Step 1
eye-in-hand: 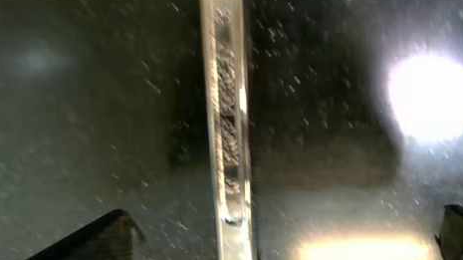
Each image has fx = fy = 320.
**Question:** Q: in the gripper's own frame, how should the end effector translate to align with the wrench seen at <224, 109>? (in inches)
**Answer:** left 0.8 inches / up 1.0 inches

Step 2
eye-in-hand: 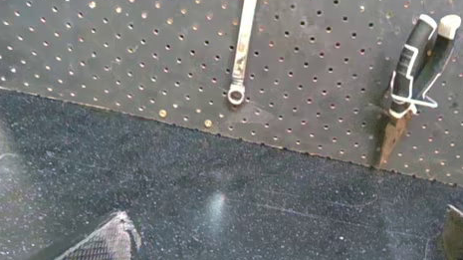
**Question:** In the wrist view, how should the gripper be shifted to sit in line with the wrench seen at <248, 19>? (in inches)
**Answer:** left 1.7 inches / up 0.5 inches

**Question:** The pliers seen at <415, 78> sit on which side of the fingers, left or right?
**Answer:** right

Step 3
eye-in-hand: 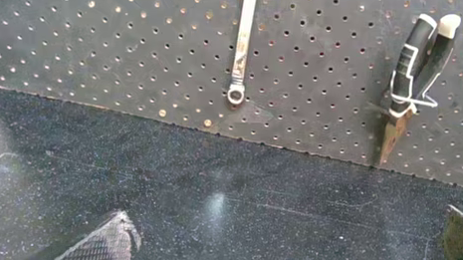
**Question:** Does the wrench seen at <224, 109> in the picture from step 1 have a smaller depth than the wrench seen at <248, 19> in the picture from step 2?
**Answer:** yep

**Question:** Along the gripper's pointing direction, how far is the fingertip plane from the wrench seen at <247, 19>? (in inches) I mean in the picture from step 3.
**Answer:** 9.5 inches

